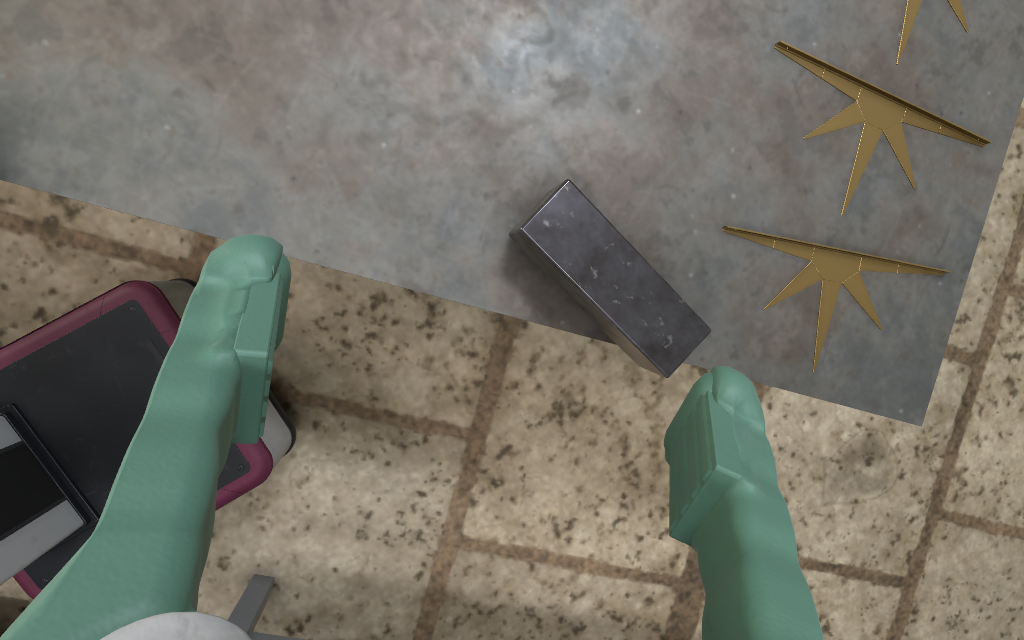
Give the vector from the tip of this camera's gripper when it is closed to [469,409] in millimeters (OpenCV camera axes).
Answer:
(-89, 188, 1033)

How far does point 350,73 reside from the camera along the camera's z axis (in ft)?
1.584

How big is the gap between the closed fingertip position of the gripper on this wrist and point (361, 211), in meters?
0.399

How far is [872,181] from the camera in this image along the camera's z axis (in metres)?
0.576

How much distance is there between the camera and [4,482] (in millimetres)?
735

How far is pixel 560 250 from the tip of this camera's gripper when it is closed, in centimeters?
33.3

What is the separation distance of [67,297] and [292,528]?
2.070ft

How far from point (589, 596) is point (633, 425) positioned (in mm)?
418

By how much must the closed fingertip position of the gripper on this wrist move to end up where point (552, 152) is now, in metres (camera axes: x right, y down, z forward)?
(0.044, -0.171, 0.383)

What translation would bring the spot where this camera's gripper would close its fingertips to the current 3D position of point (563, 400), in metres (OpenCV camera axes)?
(0.120, 0.173, 1.065)

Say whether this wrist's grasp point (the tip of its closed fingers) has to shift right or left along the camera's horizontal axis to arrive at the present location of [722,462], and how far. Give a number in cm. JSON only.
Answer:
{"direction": "right", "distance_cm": 4.6}

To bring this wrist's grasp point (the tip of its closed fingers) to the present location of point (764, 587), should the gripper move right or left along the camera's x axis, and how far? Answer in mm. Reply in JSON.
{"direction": "right", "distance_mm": 44}

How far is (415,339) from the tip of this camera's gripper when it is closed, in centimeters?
102.2

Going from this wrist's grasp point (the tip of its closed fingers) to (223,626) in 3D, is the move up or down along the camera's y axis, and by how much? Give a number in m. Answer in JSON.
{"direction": "down", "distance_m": 0.022}

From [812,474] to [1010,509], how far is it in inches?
24.13

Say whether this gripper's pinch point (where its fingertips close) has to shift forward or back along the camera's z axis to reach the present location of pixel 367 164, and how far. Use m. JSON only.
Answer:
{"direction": "forward", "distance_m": 0.356}

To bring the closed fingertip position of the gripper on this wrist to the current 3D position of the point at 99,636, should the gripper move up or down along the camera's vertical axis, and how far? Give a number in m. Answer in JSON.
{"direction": "down", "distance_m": 0.022}

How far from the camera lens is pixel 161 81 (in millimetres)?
459

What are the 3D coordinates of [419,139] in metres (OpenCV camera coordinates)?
(-0.086, -0.169, 0.497)

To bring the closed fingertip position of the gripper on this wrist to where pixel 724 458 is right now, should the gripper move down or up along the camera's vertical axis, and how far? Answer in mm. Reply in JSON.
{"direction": "down", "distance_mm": 20}
